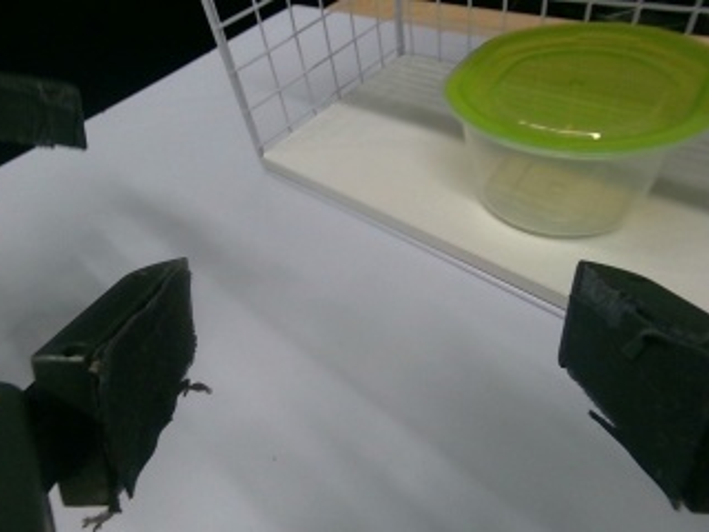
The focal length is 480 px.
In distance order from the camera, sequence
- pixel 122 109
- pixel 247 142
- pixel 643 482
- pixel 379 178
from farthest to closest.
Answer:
1. pixel 122 109
2. pixel 247 142
3. pixel 379 178
4. pixel 643 482

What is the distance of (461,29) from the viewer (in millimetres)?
419

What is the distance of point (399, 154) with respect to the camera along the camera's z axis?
293mm

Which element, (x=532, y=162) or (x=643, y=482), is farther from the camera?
(x=532, y=162)

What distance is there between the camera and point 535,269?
8.64 inches

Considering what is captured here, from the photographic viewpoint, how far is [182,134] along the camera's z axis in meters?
0.379

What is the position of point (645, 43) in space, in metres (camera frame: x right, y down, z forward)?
(0.125, -0.096, 0.212)

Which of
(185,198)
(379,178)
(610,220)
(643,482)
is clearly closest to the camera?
(643,482)

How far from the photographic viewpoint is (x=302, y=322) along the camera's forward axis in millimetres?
235

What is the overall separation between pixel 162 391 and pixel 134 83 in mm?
660

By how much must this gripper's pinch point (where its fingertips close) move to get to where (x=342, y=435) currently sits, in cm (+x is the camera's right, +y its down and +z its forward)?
(-0.8, 6.2, 8.1)

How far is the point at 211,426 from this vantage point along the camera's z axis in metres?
0.203

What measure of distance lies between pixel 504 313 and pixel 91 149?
348mm

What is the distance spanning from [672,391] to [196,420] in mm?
184

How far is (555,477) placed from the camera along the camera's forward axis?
173mm

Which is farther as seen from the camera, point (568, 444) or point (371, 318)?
point (371, 318)

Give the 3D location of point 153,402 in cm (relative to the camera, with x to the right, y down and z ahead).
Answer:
(-3.2, 2.2, 7.6)

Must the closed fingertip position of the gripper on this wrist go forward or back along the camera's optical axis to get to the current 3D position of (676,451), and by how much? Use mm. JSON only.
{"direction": "back", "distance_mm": 42}

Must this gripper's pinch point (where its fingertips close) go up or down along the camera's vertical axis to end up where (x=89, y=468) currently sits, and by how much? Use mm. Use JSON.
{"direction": "down", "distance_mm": 22}

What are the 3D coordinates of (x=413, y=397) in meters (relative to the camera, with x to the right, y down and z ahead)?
(0.024, 0.054, 0.201)

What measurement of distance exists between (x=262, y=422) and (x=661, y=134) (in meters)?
0.187

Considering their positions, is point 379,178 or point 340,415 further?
point 379,178

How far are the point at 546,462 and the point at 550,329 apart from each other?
5.9 centimetres

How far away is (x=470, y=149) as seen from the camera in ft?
0.740

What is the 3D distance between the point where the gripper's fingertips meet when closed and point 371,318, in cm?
12.0

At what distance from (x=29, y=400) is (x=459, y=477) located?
153mm

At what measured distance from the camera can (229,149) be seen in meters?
0.352
